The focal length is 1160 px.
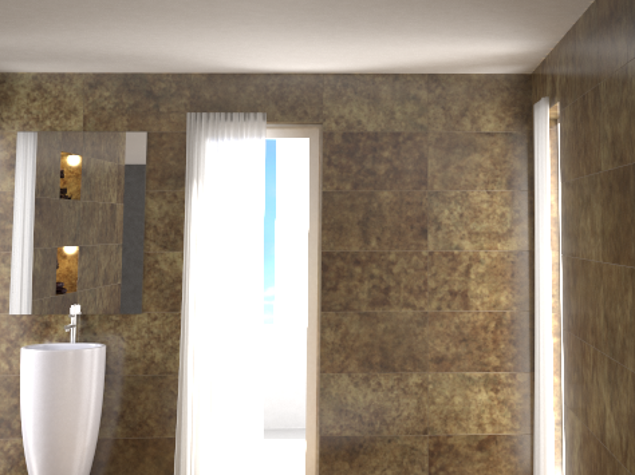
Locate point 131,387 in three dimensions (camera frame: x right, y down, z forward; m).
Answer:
(-1.07, 0.85, 7.10)

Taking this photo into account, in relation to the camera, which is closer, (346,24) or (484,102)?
(346,24)

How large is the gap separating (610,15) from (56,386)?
385cm

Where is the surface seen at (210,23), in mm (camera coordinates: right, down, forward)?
(-490, -986, 5317)

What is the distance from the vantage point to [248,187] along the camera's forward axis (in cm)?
701

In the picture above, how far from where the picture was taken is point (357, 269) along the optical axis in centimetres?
700

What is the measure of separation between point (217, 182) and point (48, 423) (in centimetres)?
161

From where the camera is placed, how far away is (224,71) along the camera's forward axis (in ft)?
22.9

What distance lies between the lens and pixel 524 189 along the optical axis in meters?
6.93

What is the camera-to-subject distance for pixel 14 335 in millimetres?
7146

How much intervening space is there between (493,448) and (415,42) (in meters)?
2.57

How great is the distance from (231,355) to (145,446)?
72cm

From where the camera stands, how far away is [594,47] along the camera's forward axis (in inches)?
183

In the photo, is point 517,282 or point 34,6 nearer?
point 34,6

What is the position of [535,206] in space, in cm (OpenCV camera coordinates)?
(122, -17, 643)

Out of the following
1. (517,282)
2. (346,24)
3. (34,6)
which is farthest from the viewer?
(517,282)

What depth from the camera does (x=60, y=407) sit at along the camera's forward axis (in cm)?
669

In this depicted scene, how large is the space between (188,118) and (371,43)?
1.61 m

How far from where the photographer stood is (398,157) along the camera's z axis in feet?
22.9

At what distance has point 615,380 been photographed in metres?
4.33

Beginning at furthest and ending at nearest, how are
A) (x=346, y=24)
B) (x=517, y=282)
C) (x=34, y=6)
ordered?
(x=517, y=282) > (x=346, y=24) > (x=34, y=6)

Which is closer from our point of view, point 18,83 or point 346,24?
point 346,24

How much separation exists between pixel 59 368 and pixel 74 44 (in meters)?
1.82
